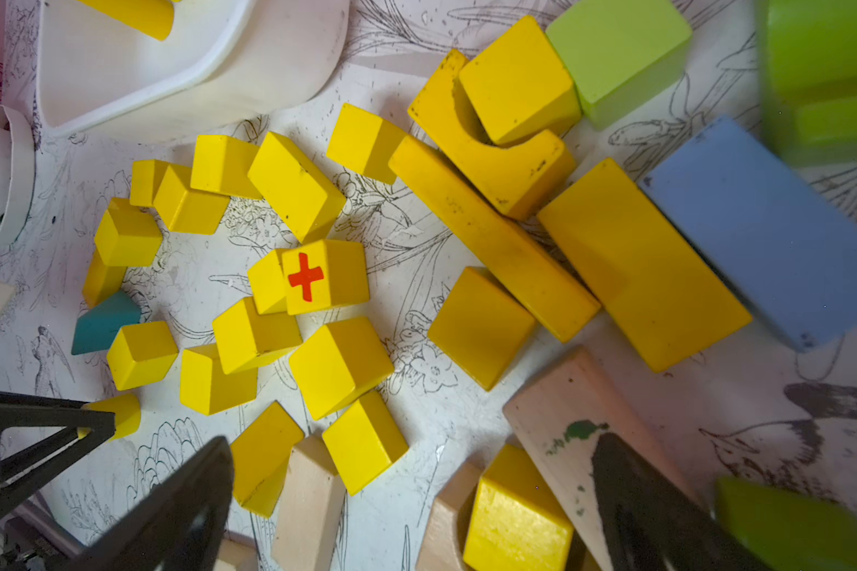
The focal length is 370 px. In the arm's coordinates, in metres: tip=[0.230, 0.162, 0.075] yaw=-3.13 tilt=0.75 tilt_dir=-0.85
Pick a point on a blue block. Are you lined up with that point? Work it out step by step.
Blue block: pixel (814, 275)
Going straight down, the gripper lands at: (499, 391)
Gap right in the image ≈ 0.091 m
Gap up in the image ≈ 0.045 m
Image right, in the arm's axes = (cos(yaw), sin(yaw)) = (cos(-3.13), sin(-3.13)) = (-1.000, -0.012)
Image up, in the arm's axes = (-sin(yaw), cos(yaw)) = (0.012, -1.000)
Move = gap right * image right + gap up * image up = 0.091 * (-1.000, -0.012) + 0.045 * (0.012, -1.000) = (-0.090, -0.046) m
Target = tip + move = (0.230, 0.162) + (-0.090, -0.046) = (0.140, 0.116) m
Length of the move = sqrt((-0.090)^2 + (-0.046)^2) = 0.101 m
Lined up (within 0.02 m)? 0.101 >= 0.02, so no
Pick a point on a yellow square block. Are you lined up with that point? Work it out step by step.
Yellow square block: pixel (363, 440)
Going straight down, the gripper lands at: (499, 391)
Gap right in the image ≈ -0.058 m
Gap up in the image ≈ -0.024 m
Image right, in the arm's axes = (cos(yaw), sin(yaw)) = (cos(-3.13), sin(-3.13)) = (-1.000, -0.012)
Image up, in the arm's axes = (-sin(yaw), cos(yaw)) = (0.012, -1.000)
Move = gap right * image right + gap up * image up = -0.058 * (-1.000, -0.012) + (-0.024) * (0.012, -1.000) = (0.058, 0.025) m
Target = tip + move = (0.230, 0.162) + (0.058, 0.025) = (0.288, 0.187) m
Length of the move = sqrt(0.058^2 + 0.025^2) = 0.063 m
Lined up (within 0.02 m)? 0.063 >= 0.02, so no
